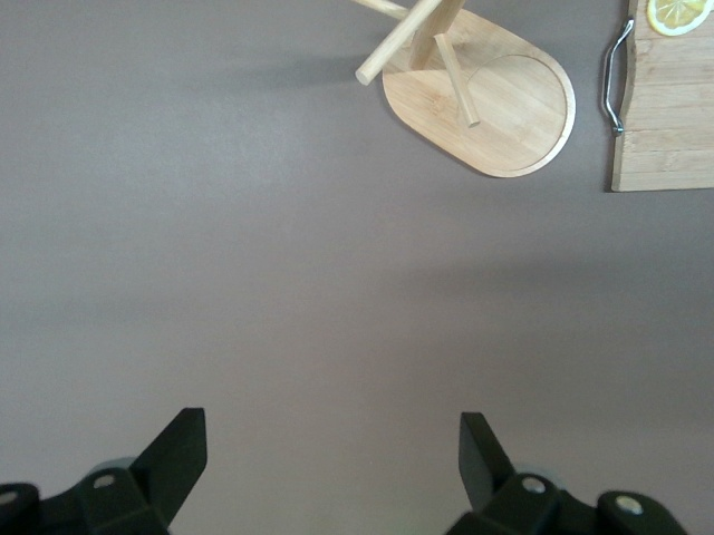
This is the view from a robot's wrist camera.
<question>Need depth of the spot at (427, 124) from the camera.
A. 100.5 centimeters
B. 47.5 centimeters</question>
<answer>B</answer>
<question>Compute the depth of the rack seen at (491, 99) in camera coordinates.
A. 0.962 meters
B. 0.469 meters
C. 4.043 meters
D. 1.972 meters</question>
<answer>B</answer>
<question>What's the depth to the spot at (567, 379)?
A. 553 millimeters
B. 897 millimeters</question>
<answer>A</answer>
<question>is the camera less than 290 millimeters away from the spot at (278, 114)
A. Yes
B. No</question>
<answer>B</answer>
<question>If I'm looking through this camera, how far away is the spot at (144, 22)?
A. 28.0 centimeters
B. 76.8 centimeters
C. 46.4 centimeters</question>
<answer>C</answer>
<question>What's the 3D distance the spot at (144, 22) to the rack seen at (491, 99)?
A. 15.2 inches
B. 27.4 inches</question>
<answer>A</answer>
